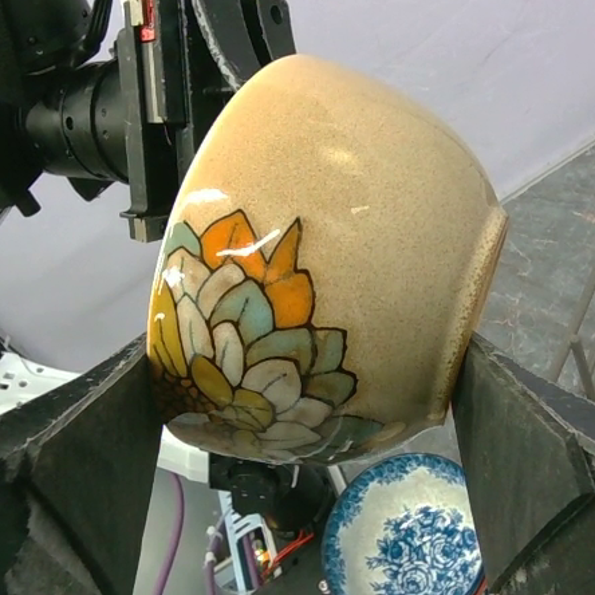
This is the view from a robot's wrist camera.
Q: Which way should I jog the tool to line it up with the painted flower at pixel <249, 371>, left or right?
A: Left!
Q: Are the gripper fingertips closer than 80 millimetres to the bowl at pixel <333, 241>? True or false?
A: true
